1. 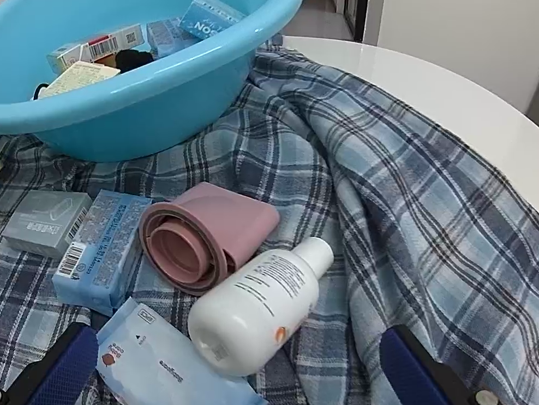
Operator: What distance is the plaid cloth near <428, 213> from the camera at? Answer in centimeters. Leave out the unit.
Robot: 19.8
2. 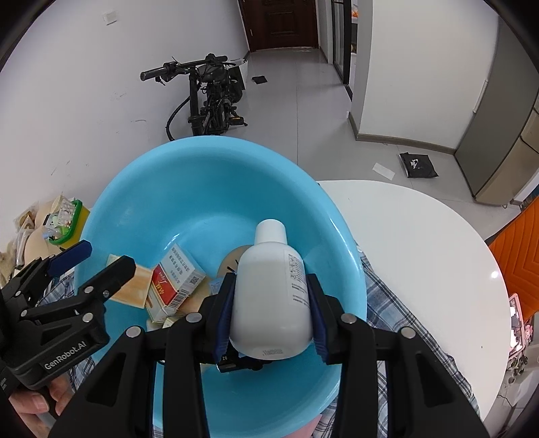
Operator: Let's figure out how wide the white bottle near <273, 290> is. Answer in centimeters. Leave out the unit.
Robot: 3.6
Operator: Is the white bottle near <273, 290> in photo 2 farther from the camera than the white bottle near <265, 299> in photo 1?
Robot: no
